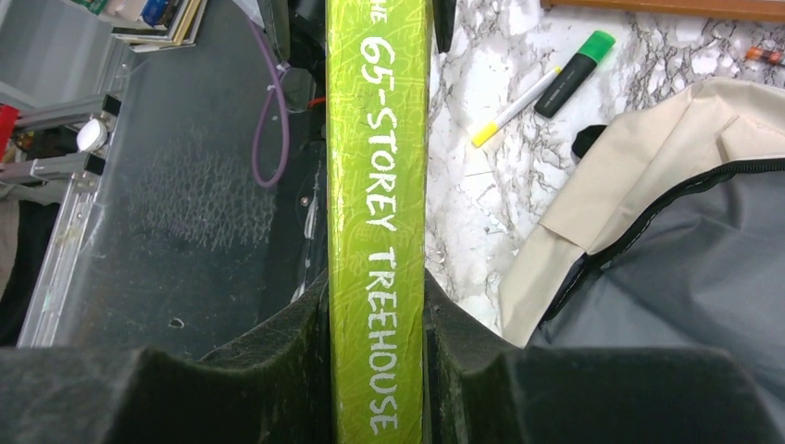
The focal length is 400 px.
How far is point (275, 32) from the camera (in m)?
0.155
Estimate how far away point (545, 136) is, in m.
0.431
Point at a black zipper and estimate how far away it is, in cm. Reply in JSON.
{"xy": [702, 182], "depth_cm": 27.2}
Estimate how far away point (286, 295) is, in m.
0.488
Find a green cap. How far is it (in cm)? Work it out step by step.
Pixel: (598, 45)
Edge pixels: (589, 56), (608, 33)
Apparent size = √((608 - 589)² + (56 - 33)²) = 30 px
Real size ≈ 3.3 cm
Distance = focal length · real size / apparent size = 400 · 3.3 / 30 = 44.0 cm
